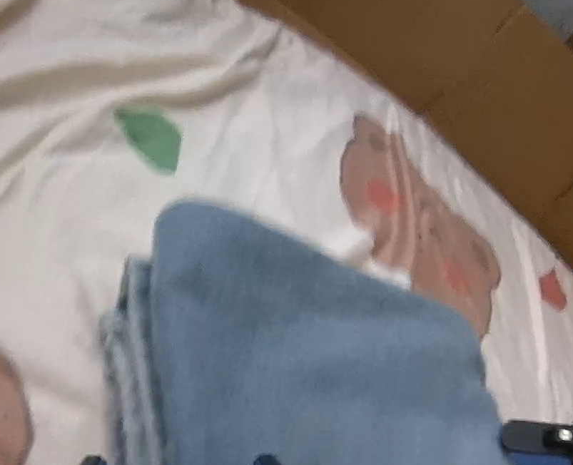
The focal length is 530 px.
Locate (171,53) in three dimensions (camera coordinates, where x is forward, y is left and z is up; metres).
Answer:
(0.353, 0.076, 0.130)

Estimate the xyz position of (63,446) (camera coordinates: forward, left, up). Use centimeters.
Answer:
(17.4, 8.4, -8.1)

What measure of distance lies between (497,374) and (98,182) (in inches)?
12.37

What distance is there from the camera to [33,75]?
271mm

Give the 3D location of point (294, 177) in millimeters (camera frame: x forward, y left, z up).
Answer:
(365, -6, 39)

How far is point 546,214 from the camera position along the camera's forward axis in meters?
0.581

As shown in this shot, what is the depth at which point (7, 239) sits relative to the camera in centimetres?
21.3

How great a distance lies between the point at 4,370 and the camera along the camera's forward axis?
17.8 centimetres

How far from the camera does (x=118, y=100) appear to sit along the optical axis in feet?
0.996

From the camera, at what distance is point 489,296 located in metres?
0.424

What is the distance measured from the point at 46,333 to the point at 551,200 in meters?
0.569

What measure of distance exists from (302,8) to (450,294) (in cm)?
39.0

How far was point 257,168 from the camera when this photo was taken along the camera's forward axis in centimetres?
34.5

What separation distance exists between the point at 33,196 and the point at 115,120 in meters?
0.079

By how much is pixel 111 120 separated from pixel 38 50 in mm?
66

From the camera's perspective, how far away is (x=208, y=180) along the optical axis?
1.016ft

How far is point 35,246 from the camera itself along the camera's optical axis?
0.219 meters

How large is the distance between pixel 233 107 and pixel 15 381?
253 mm
